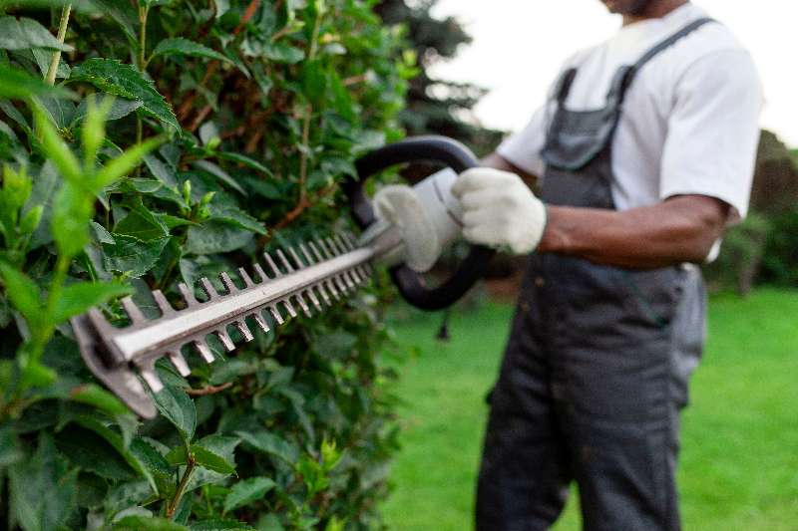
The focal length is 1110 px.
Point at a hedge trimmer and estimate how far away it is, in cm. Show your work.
Location: (272, 286)
Opposite edges: (93, 370), (473, 163)
Span in pixels = √((473 − 93)² + (370 − 163)²) = 433 px
Real span ≈ 48.1 cm
Depth = focal length × real span / span in pixels = 1110 × 48.1 / 433 = 123.3 cm
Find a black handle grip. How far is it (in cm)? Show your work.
Location: (366, 216)
Opposite edges: (398, 142), (448, 306)
Span in pixels = √((448 − 398)² + (306 − 142)²) = 171 px
Real span ≈ 26.4 cm
Depth = focal length × real span / span in pixels = 1110 × 26.4 / 171 = 171.4 cm
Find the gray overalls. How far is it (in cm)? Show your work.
Location: (593, 362)
Opposite edges: (585, 525), (624, 67)
Span in pixels = √((624 − 585)² + (525 − 67)²) = 460 px
Real span ≈ 79.2 cm
Depth = focal length × real span / span in pixels = 1110 × 79.2 / 460 = 191.1 cm
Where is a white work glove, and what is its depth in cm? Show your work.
Location: (500, 210)
Opposite edges: (460, 177), (539, 243)
Span in pixels = √((539 − 460)² + (243 − 177)²) = 103 px
Real span ≈ 15.4 cm
Depth = focal length × real span / span in pixels = 1110 × 15.4 / 103 = 166.0 cm
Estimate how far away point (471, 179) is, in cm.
166.7
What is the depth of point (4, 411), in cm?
96.1
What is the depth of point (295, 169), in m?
1.600
